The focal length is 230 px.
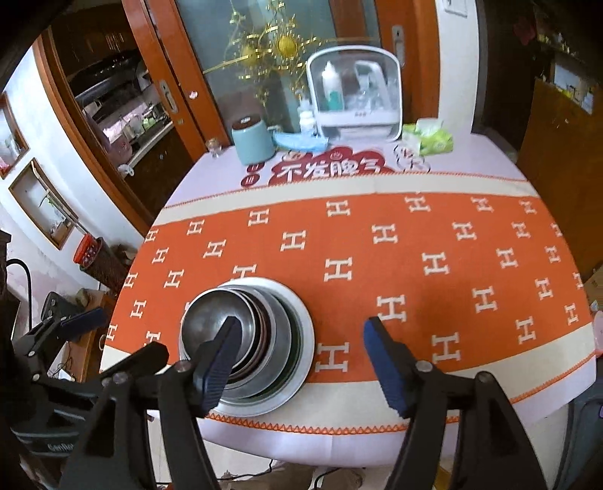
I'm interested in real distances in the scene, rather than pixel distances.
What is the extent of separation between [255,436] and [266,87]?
93.6 cm

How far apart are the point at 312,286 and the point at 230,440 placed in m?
0.286

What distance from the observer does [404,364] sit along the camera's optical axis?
0.275 ft

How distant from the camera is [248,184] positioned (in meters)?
0.592

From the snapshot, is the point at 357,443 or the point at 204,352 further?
the point at 357,443

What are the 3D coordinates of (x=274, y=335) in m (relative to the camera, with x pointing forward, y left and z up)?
(0.275, 0.035, -0.095)

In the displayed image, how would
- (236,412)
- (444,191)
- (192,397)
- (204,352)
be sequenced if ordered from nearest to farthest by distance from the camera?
(192,397)
(204,352)
(236,412)
(444,191)

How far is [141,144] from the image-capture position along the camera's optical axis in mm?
1212

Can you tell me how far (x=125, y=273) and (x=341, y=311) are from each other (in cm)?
151.0

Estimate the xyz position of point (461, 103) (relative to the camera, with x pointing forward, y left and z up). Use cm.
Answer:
(52.4, -56.5, 55.4)

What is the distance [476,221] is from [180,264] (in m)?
0.659

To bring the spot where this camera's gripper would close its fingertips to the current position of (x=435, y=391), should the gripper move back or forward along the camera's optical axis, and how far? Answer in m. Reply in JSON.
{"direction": "back", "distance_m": 0.063}

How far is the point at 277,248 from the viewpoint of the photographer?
440 millimetres

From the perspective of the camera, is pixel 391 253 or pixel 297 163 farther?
pixel 297 163

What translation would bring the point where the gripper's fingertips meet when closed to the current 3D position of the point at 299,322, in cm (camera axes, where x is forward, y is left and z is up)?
(19.9, 0.5, -5.5)

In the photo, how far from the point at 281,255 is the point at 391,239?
0.208 metres

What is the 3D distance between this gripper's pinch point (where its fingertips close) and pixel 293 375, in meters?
0.196

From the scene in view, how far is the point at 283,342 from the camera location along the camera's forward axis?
0.928ft

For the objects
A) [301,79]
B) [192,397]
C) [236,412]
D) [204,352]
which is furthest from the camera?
[301,79]

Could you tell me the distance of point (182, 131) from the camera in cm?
76.0

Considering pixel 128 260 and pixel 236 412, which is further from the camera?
pixel 128 260

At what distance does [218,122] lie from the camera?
0.715 metres

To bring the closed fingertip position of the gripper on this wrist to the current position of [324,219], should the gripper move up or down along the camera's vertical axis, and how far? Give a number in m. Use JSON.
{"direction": "up", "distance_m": 0.117}

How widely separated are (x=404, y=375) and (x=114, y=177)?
149.7 cm

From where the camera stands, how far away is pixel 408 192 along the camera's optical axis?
0.464 meters

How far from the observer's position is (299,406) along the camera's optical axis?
0.271 meters

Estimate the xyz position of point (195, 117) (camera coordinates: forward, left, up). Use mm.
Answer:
(692, 409, 545)
